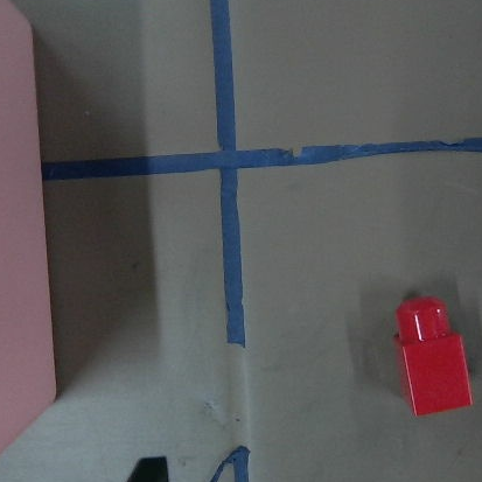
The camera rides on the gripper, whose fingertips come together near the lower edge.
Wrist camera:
> Tell me how far the end effector's fingertips are from the red block at (435, 368).
134 mm.
